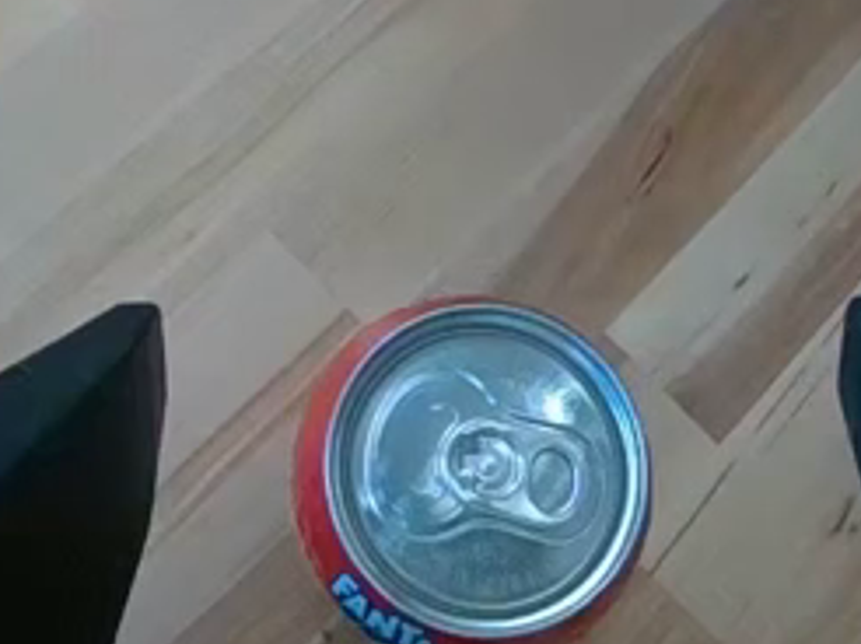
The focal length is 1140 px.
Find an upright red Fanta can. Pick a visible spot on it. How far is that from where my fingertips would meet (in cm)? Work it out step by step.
Where the fingertips would meet: pixel (508, 362), depth ≈ 11.0 cm
Upright red Fanta can: pixel (470, 477), depth ≈ 18.7 cm
Ahead = object depth - fingertip depth = 18.7 - 11.0 = 7.7 cm
Right of the fingertips ≈ 0.1 cm
Down from the fingertips ≈ 3.3 cm
Distance = sqrt(ahead^2 + right^2 + down^2) = sqrt(7.7^2 + 0.1^2 + 3.3^2) = 8.4 cm
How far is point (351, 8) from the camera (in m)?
0.352
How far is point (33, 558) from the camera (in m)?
0.078
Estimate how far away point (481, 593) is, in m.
0.182
